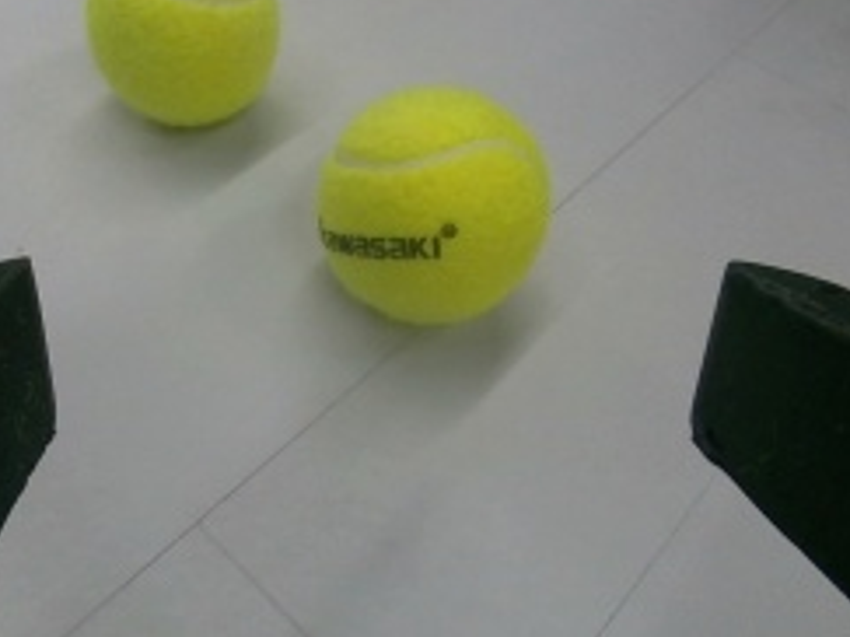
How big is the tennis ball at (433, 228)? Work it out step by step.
Physical size ≈ 6.2 cm
Opposite edges: (433, 89), (433, 323)
Size in the image = 323 - 89 = 234 px
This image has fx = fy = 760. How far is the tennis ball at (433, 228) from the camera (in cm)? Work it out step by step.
Distance = focal length * physical size / size in the image = 760 * 6.2 / 234 = 20.1 cm
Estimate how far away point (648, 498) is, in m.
0.208
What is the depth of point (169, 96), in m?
0.248
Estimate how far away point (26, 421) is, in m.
0.091
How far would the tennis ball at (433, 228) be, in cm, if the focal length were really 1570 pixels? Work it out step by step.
Distance = focal length * physical size / size in the image = 1570 * 6.2 / 234 = 41.6 cm
